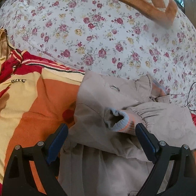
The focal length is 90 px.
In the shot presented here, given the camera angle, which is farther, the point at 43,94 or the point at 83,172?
the point at 43,94

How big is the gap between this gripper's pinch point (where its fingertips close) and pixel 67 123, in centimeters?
6.3

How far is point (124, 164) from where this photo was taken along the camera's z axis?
0.372 ft

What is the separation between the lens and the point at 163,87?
30.6 cm

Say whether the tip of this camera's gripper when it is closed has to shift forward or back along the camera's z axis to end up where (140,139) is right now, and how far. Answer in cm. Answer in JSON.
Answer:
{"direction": "back", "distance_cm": 4.3}

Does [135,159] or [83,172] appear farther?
[135,159]

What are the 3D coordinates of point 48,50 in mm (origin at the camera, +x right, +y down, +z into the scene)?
(-161, -153, 242)

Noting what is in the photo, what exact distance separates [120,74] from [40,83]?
240mm

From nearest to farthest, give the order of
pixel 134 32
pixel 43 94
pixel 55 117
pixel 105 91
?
pixel 55 117
pixel 43 94
pixel 105 91
pixel 134 32

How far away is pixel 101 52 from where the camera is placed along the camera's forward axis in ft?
0.851

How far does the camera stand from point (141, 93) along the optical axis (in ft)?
0.916

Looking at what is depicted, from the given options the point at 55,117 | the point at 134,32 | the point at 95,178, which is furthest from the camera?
the point at 134,32

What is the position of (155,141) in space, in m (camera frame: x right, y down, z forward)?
(0.054, 0.041, 0.069)

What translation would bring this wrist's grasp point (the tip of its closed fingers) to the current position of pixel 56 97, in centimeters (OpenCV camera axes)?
(-9.4, -3.8, 5.5)

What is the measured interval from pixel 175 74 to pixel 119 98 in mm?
342

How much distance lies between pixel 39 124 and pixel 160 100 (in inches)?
14.68

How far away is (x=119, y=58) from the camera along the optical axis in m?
0.269

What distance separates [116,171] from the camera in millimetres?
106

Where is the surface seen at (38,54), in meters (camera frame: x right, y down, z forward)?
(-0.204, -0.147, 0.245)

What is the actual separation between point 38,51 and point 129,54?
30.5 cm

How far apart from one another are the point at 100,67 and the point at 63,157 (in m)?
0.256

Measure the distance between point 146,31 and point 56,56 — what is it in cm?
33.9

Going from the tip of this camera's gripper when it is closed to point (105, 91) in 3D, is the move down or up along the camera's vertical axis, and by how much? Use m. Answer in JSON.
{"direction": "up", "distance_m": 0.053}

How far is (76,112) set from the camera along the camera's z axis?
15.3 cm

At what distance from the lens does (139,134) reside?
0.090 m

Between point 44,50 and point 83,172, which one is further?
point 44,50

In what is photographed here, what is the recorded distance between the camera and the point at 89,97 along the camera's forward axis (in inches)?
7.40
